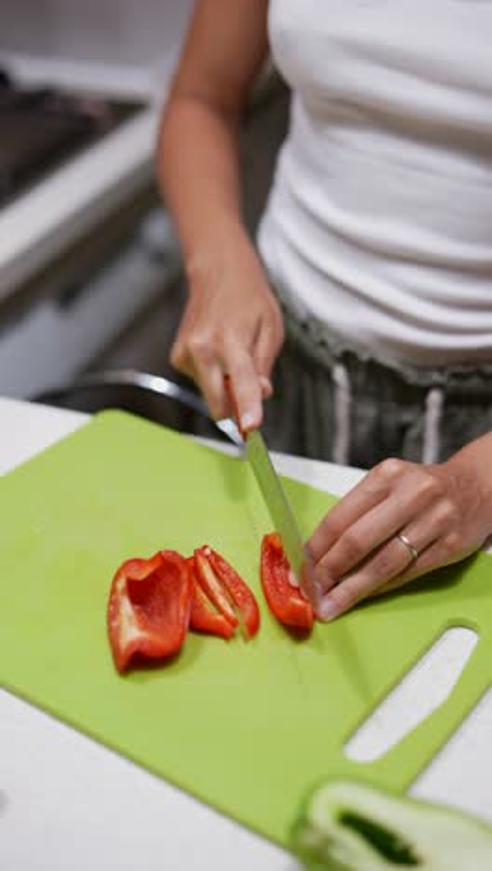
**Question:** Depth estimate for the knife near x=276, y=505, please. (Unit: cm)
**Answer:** Roughly 97.5 centimeters.

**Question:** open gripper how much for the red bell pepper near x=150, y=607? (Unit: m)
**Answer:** Approximately 0.050 meters.

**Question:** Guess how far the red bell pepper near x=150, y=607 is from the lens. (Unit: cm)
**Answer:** That's 96.7 centimeters.

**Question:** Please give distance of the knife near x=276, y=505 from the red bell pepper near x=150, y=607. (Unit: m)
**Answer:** 0.099 meters or so.

